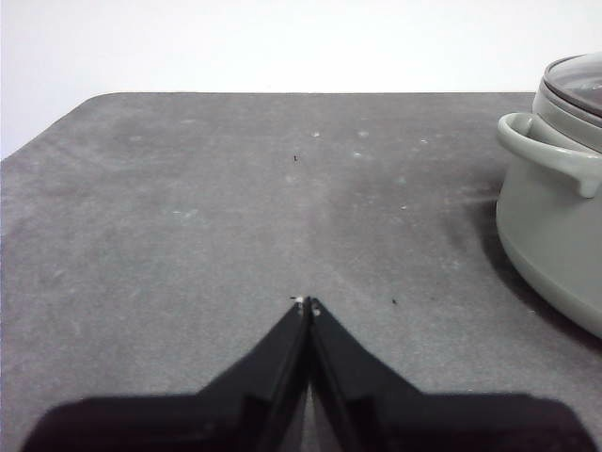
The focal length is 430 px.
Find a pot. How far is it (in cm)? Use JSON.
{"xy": [555, 226], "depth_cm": 26.0}
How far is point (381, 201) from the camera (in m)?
0.43
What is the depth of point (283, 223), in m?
0.39
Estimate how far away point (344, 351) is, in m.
0.10
